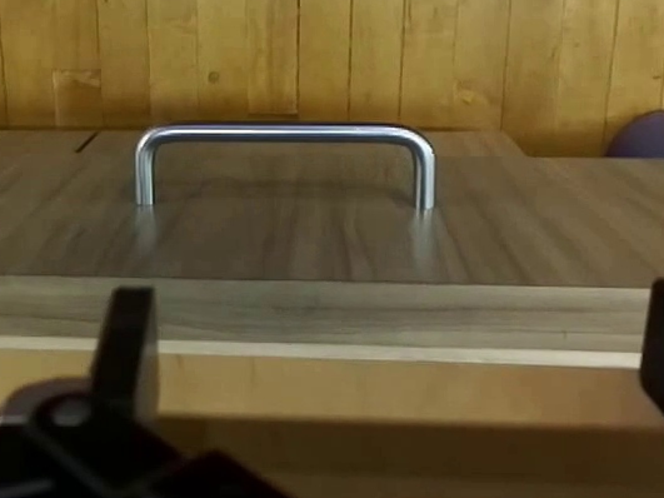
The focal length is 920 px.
- Let me know the depth of the surface at column 532, row 408. I need it in cm.
= 40
- What's the camera depth reading for the surface at column 124, row 257? I need it in cm.
= 30
- What distance is the surface at column 103, row 105 from the camera at? I need it in cm.
= 106
- Where along the depth axis is the surface at column 370, row 453, counting from the camera? I need it in cm.
= 41
- Say the depth of the surface at column 14, row 483. I need it in cm.
= 11
- In this picture, how far from the camera is the surface at column 475, row 3? I need it in cm.
= 104
- How far off is the surface at column 45, row 76 from whoever took this picture? I need it in cm.
= 105
- Length of the straight line joining the surface at column 532, row 408 and the surface at column 124, row 257? I need it in cm.
= 19
